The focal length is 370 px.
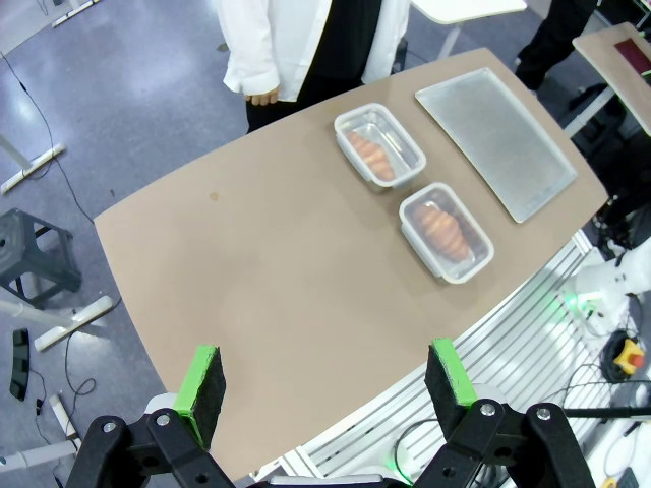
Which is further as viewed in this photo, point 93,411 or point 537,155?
point 93,411

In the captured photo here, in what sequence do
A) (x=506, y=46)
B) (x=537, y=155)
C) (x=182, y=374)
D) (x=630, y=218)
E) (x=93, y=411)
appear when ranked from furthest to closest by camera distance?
(x=506, y=46) > (x=630, y=218) > (x=93, y=411) > (x=537, y=155) > (x=182, y=374)

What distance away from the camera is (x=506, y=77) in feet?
3.055

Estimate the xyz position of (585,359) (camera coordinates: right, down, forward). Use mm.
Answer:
(735, 311, 830)

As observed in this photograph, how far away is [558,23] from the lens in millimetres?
1431

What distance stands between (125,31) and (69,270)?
174.5 cm

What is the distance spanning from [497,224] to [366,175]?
32.1cm

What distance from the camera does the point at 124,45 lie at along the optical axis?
192.9 centimetres

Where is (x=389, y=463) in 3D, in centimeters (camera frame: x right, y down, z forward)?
(13.9, 46.6, 70.6)

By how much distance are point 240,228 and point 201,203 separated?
0.320 ft

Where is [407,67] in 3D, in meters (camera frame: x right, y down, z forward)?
(0.508, -1.129, 2.064)

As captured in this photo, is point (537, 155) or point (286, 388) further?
point (537, 155)

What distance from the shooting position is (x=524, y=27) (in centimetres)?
242.1

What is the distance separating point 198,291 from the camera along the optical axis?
65.8 centimetres

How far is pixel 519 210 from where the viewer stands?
78.2 centimetres

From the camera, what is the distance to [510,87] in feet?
3.016

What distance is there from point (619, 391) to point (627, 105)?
127.7 centimetres

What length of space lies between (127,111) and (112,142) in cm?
21.7

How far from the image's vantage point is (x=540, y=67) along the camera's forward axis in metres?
1.773

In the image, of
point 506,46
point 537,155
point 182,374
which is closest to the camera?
point 182,374

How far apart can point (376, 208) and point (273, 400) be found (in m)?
0.422

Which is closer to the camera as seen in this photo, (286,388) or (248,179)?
(286,388)

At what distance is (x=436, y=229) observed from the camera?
2.298ft
